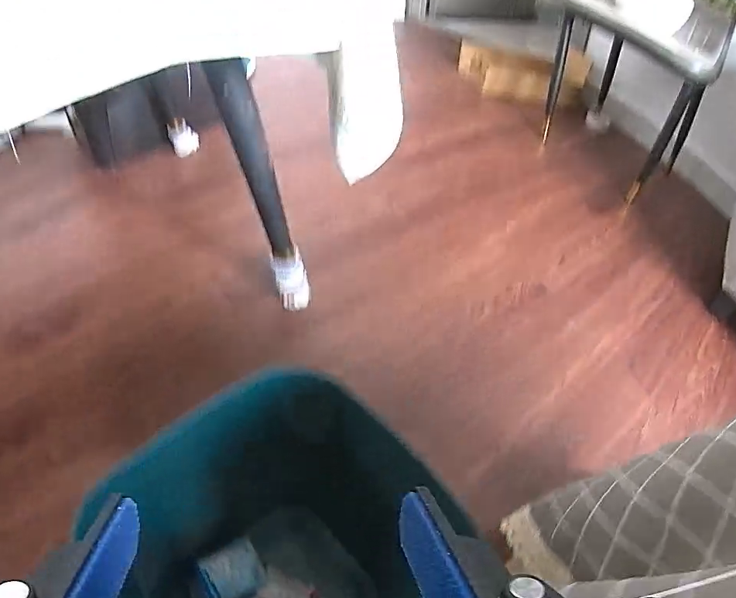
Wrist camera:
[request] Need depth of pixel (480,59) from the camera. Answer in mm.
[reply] ~1420 millimeters
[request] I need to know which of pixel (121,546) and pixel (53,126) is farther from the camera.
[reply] pixel (53,126)
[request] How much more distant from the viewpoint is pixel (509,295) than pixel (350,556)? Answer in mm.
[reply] ~317 millimeters
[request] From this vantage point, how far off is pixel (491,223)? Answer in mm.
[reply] ~926 millimeters
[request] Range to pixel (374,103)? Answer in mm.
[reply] ~424 millimeters
